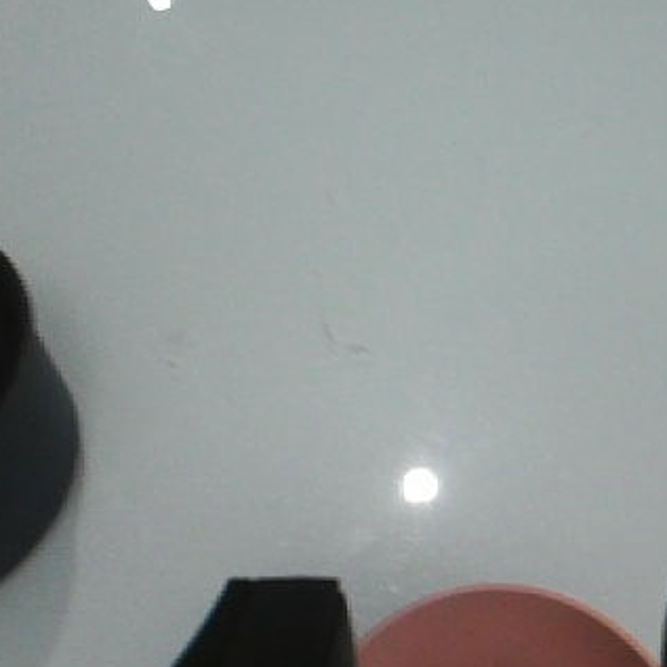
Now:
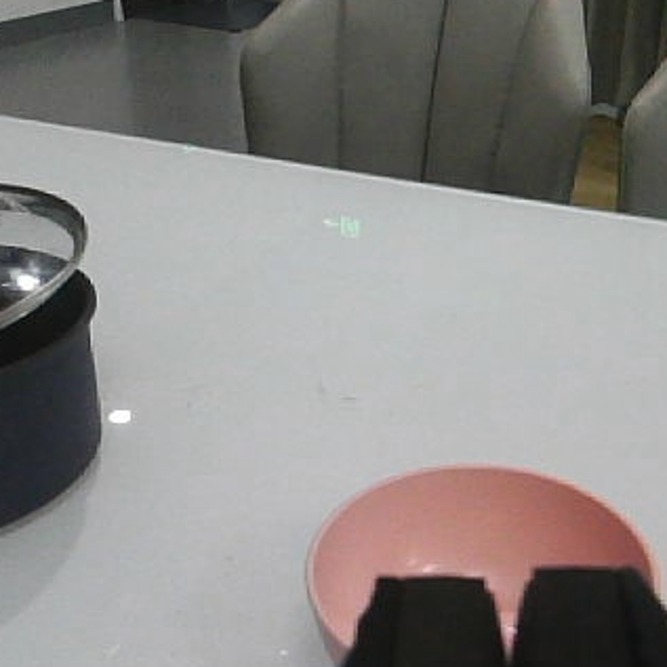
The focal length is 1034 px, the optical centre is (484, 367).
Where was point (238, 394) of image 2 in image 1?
[217, 348]
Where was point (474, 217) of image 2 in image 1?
out of view
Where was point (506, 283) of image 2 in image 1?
[541, 115]
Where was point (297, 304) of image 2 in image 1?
[284, 171]
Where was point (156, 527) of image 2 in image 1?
[130, 587]
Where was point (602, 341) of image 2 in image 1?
[656, 226]
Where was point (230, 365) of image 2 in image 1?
[206, 294]
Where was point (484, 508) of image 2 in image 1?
[495, 623]
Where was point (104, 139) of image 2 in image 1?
out of view
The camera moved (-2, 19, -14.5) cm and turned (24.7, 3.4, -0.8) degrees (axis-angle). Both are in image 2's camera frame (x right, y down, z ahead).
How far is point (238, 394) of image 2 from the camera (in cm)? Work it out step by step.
Same point in image 1: (217, 348)
Lens distortion: small
Without the rotation = (217, 348) rotated by (-24.7, -3.4, 0.8) degrees = (119, 819)
Shift in y = 819 - 394 = 425 px
Pixels from centre = 819 - 367 = 452 px
Depth = (focal length * move down - pixels from centre * move ahead) / shift = (1034 * 19 - 452 * (-14.5)) / 425 = (19646 - (-6554)) / 425 = 26200 / 425 = 61.6 cm
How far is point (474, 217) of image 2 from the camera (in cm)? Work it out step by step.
Same point in image 1: out of view, so can't triangulate
Depth by eye: about 90.7 cm
